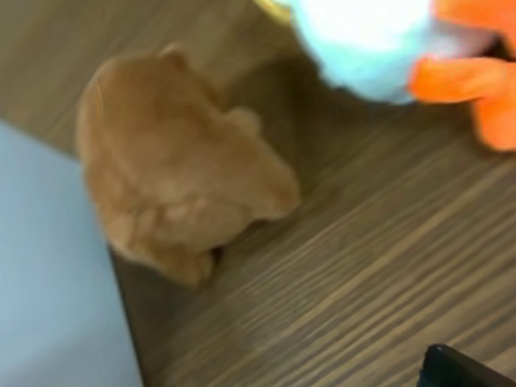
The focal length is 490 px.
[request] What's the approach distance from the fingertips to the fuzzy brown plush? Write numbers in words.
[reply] Eleven centimetres
